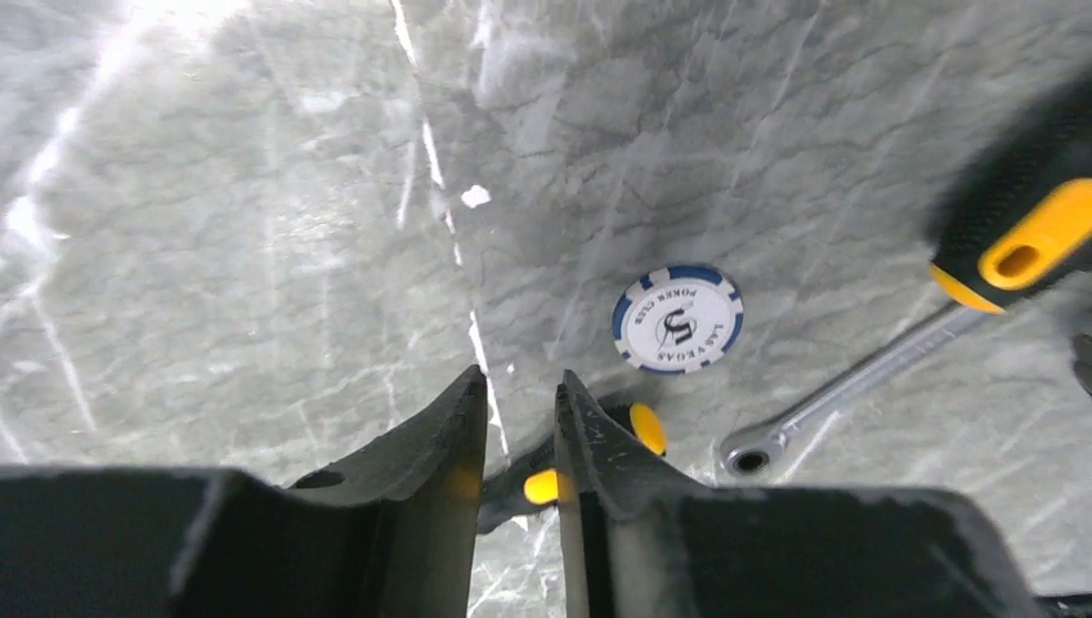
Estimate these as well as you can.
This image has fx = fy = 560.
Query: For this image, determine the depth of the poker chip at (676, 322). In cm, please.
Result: Roughly 17.1 cm.
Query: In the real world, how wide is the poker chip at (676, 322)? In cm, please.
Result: Best guess: 4.0 cm.
